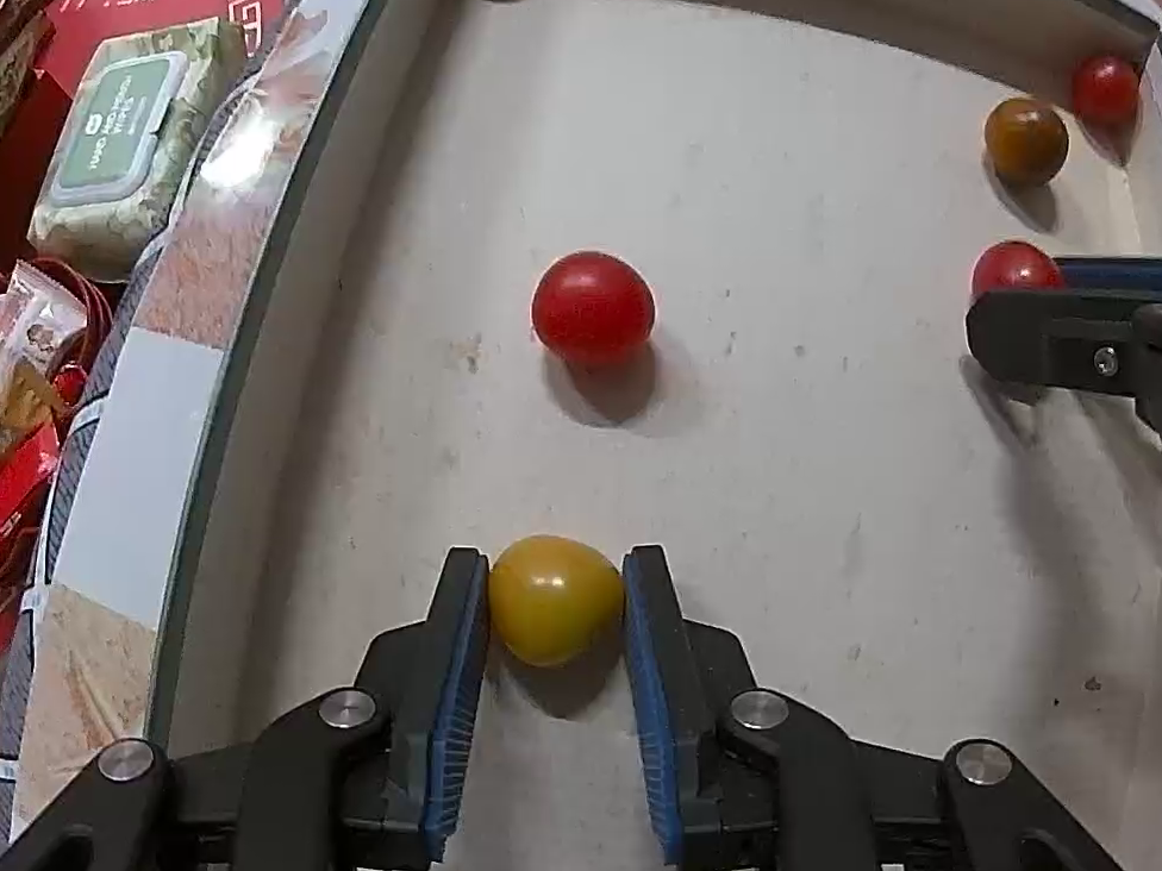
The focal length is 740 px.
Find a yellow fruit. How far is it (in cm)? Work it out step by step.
Pixel: (553, 590)
Edges: (500, 639), (599, 552)
Size in pixels = √((599 − 500)² + (639 − 552)²) = 132 px
Actual size ≈ 2.1 cm
Depth = focal length × actual size / size in pixels = 740 × 2.1 / 132 = 11.8 cm
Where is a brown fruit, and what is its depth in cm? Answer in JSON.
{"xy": [1023, 129], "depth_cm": 14.4}
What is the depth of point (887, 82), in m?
0.168
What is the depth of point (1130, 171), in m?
0.163
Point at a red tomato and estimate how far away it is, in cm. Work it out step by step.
Pixel: (593, 312)
Edges: (550, 267), (634, 351)
Size in pixels = √((634 − 550)² + (351 − 267)²) = 119 px
Actual size ≈ 2.1 cm
Depth = focal length × actual size / size in pixels = 740 × 2.1 / 119 = 13.1 cm
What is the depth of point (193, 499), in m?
0.103
